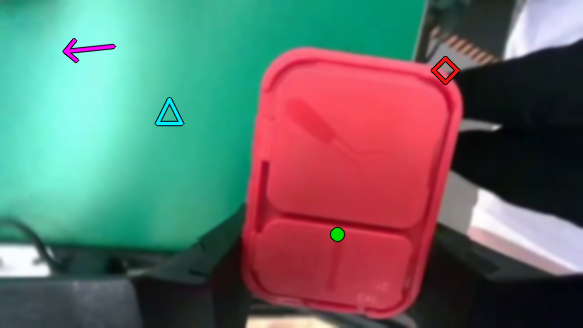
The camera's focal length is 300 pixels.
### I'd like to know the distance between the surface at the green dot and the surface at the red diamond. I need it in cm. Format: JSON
{"answer_cm": 178.4}

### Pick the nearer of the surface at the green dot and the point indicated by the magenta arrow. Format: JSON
{"answer": "surface at the green dot"}

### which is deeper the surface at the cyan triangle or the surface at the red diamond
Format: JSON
{"answer": "surface at the red diamond"}

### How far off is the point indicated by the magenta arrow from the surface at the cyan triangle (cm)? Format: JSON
{"answer_cm": 10.5}

